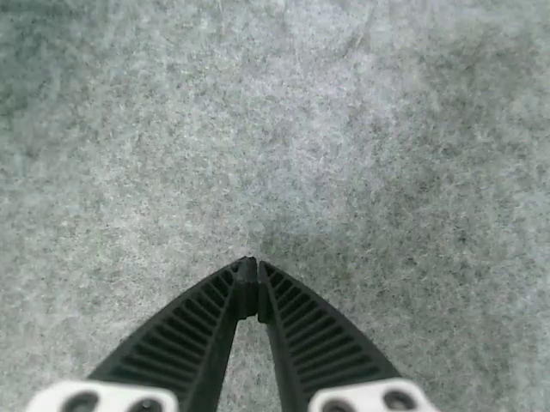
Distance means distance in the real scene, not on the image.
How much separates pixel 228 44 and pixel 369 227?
8.4cm

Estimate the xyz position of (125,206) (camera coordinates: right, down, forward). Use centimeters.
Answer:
(-5.2, 0.1, 14.0)

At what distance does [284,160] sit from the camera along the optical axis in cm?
13.8

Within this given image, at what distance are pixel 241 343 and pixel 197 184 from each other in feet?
0.187

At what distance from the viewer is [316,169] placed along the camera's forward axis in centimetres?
13.7

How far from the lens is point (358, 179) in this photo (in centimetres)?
13.6

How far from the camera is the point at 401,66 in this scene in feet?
0.453

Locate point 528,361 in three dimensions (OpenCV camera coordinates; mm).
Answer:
(84, 52, 126)

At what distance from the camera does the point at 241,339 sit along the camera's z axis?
0.133 m

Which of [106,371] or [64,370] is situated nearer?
[106,371]

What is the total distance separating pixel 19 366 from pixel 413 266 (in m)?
0.142

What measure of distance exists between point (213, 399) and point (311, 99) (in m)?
0.100

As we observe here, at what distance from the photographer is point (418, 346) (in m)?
0.129

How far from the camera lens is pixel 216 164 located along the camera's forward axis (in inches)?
5.49

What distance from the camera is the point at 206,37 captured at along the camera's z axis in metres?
0.144

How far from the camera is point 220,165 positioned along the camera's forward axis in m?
0.139

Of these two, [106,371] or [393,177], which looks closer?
[106,371]

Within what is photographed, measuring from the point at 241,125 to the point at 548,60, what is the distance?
0.358ft

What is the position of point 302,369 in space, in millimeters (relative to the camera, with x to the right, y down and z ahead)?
(6, 36, 84)

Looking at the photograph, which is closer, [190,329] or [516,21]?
[190,329]

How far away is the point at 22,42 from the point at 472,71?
0.166m
